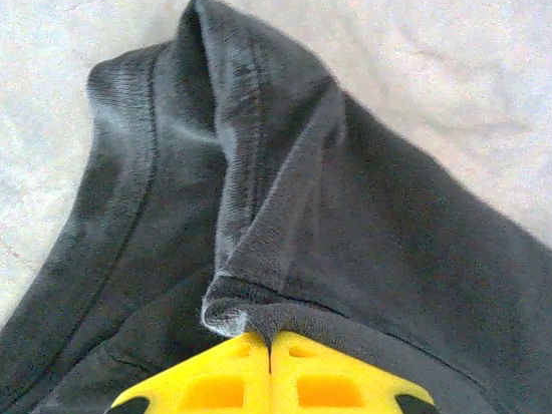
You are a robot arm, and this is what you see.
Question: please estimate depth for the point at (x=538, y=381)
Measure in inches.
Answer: 6.8

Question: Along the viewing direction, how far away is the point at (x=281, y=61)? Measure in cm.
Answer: 12.9

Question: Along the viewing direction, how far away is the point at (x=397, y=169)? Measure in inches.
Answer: 6.2

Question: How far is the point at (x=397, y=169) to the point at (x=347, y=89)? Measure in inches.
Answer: 1.5

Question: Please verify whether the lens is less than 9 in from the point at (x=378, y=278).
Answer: Yes.

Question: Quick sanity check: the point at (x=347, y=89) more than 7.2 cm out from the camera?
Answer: Yes.

